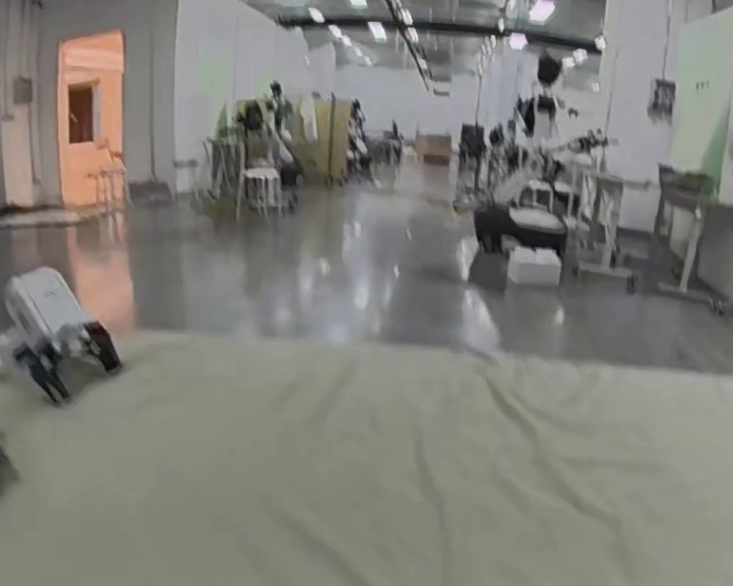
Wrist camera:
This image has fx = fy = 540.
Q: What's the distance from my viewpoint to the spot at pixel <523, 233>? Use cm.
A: The spot at pixel <523, 233> lies at roughly 380.2 centimetres from the camera.
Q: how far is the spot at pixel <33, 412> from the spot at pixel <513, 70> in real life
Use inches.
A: The 3D distance between the spot at pixel <513, 70> and the spot at pixel <33, 412> comes to 268.8 inches.
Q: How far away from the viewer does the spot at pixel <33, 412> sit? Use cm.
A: The range from the camera to the spot at pixel <33, 412> is 69.7 centimetres.
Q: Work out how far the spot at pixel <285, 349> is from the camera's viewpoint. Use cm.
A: Relative to the camera, the spot at pixel <285, 349> sits at a depth of 93.2 centimetres.
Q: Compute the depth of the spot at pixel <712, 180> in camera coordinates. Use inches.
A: The spot at pixel <712, 180> is at a depth of 125.7 inches.
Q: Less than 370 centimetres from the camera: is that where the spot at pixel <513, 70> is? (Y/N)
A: N
